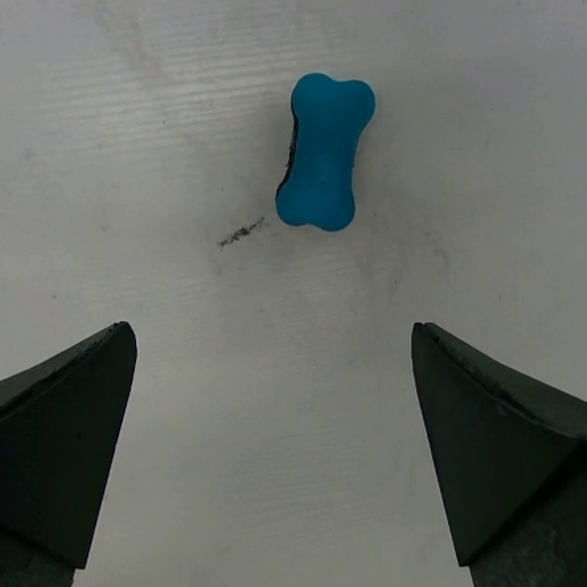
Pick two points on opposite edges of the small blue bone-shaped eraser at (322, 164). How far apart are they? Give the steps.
True span ~ 6.8 cm
Endpoints: (313, 226), (336, 81)
Span in pixels = sqrt((336 - 313)**2 + (226 - 81)**2) = 147 px
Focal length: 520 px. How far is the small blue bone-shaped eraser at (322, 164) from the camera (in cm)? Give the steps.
Distance = focal length * true span / span in pixels = 520 * 6.8 / 147 = 24.1 cm
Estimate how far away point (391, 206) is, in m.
0.275
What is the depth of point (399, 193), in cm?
27.3
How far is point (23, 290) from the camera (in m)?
0.281
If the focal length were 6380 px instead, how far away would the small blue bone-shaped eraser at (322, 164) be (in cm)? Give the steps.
Distance = focal length * true span / span in pixels = 6380 * 6.8 / 147 = 295.1 cm
